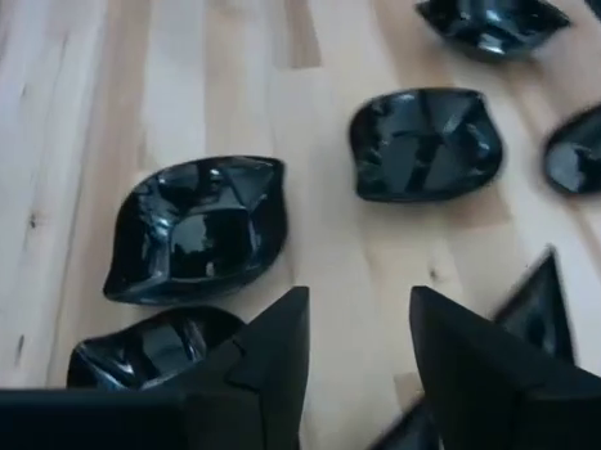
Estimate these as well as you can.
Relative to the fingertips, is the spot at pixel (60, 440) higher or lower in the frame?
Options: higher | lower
lower
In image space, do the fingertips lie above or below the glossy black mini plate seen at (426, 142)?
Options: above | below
below
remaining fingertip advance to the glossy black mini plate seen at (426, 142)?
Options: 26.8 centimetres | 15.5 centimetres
15.5 centimetres
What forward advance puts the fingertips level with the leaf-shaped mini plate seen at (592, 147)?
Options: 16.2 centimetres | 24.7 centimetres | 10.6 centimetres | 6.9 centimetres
16.2 centimetres
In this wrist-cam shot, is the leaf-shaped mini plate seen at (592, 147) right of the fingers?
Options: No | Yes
Yes
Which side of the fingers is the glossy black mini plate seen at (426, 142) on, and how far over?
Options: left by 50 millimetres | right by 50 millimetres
right by 50 millimetres
